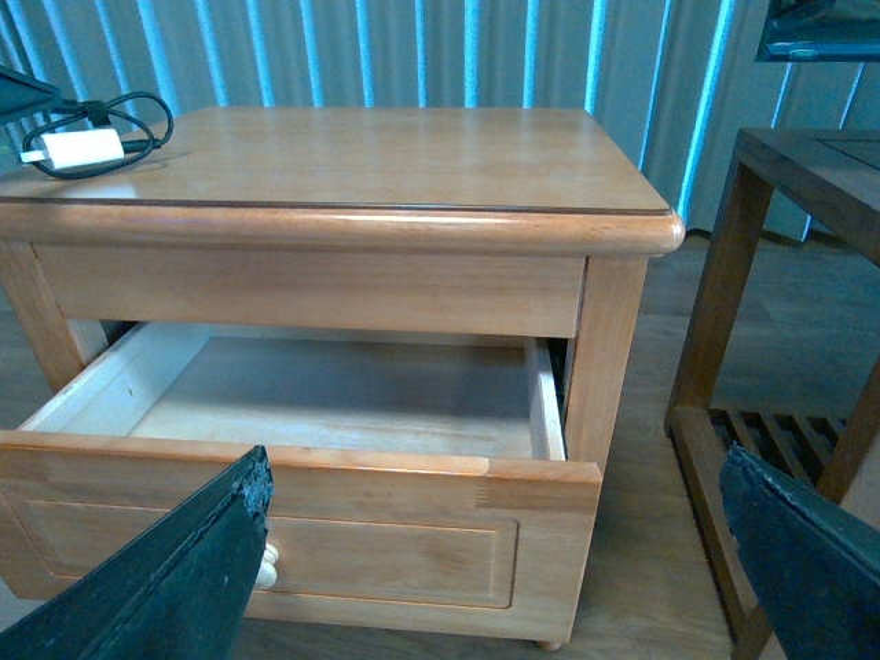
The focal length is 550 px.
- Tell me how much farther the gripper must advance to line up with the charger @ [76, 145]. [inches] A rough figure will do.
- ~12 in
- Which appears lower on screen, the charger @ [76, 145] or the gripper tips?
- The gripper tips
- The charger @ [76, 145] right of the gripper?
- No
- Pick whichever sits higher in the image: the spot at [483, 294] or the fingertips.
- The spot at [483, 294]
